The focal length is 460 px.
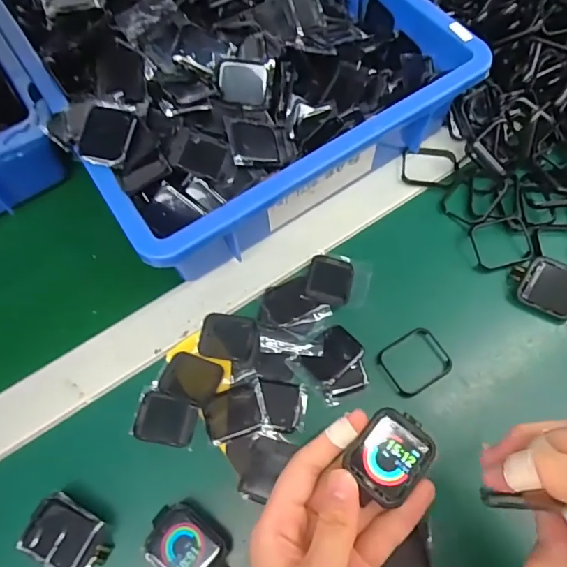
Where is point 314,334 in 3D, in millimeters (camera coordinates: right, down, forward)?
(22, 36, 332)

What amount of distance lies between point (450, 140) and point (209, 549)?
0.357 m

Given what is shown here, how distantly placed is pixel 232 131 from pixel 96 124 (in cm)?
9.0

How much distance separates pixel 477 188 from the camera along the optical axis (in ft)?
1.235

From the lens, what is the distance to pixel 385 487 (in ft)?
0.790

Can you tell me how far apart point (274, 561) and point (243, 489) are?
0.262ft

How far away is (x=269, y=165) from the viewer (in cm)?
33.5

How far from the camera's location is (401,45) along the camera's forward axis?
39.0cm

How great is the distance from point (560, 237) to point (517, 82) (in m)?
0.129

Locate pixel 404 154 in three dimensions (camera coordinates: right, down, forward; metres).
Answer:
(0.102, -0.108, 0.390)

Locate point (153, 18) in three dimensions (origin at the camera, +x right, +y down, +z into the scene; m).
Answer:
(-0.092, -0.187, 0.326)

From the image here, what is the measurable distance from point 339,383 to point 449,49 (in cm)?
26.4

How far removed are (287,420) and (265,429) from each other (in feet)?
0.050

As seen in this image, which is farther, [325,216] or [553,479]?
[325,216]

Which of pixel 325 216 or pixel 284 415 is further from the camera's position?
pixel 325 216

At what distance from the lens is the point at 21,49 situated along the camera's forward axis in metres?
0.354

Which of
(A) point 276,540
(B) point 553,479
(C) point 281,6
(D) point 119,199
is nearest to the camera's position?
(B) point 553,479

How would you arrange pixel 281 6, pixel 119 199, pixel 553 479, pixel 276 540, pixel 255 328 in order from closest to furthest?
pixel 553 479 < pixel 276 540 < pixel 119 199 < pixel 255 328 < pixel 281 6

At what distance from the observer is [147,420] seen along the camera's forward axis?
31.2 centimetres

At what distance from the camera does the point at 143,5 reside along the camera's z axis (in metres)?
0.330

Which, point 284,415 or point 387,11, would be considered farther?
point 387,11

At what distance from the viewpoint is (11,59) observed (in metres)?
0.352

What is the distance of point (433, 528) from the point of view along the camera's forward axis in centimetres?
28.9
